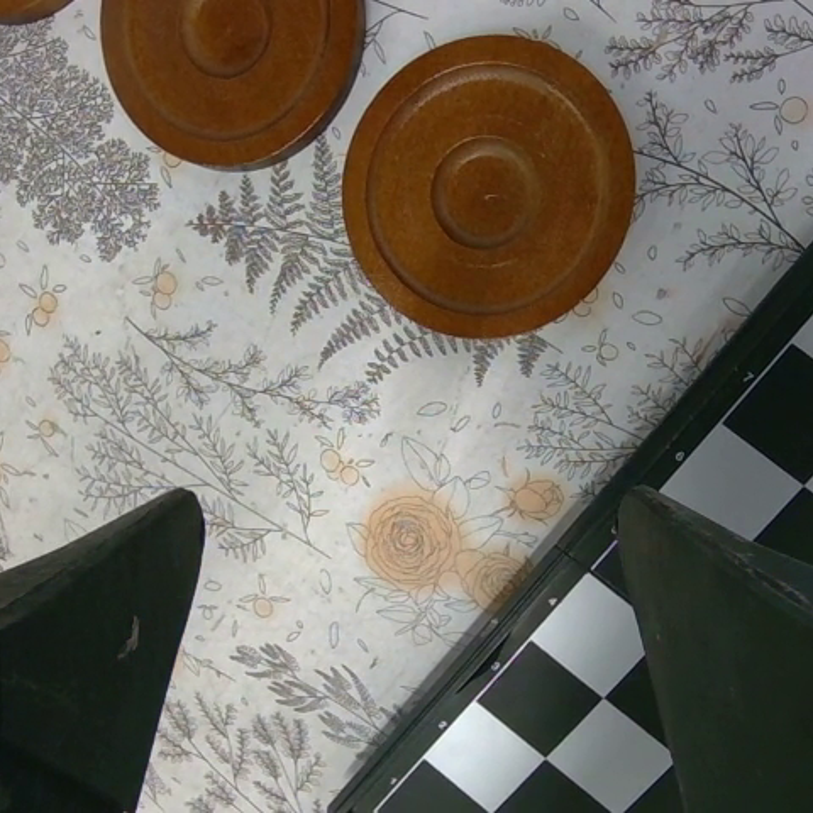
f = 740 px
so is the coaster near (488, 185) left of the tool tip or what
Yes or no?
no
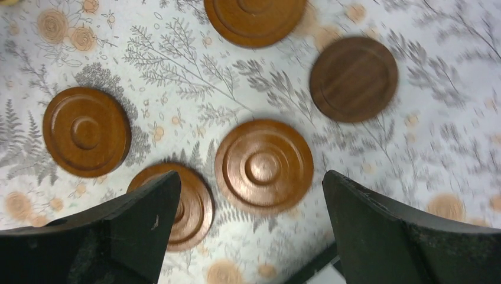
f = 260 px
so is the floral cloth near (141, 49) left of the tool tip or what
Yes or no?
yes
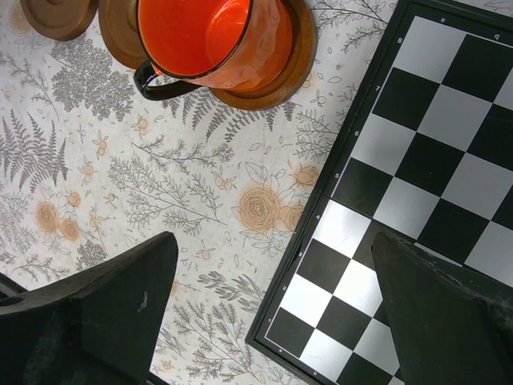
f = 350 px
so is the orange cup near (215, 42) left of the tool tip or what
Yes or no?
yes
